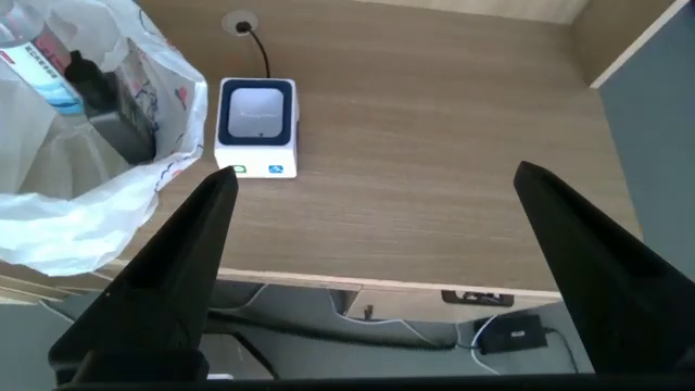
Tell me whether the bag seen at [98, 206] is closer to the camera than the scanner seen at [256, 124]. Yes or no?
Yes.

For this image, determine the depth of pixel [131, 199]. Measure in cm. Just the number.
37.6

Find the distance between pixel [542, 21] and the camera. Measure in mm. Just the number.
649

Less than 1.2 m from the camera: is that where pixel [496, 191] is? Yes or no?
Yes.

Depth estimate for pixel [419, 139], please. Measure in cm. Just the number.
51.6

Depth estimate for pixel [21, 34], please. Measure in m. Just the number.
0.340

